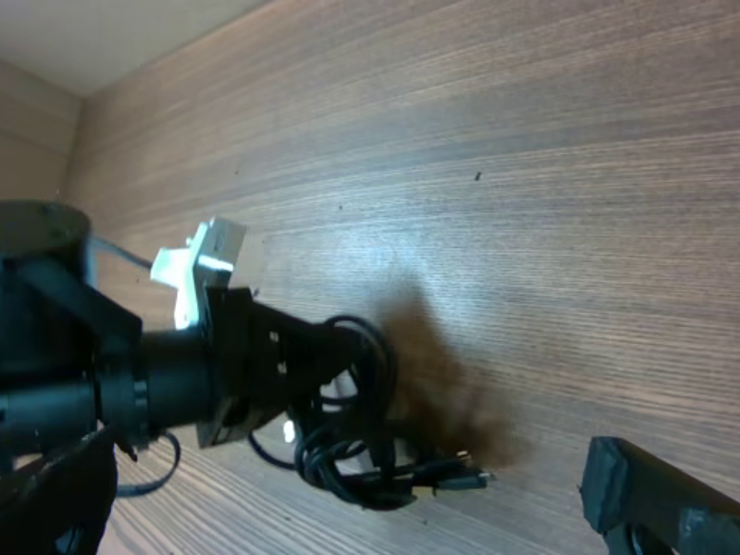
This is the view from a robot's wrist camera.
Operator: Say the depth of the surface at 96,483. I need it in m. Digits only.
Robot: 0.086
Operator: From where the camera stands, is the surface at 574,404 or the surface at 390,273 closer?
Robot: surface at 574,404
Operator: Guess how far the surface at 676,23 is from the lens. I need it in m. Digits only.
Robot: 0.289
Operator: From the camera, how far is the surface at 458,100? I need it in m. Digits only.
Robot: 0.375
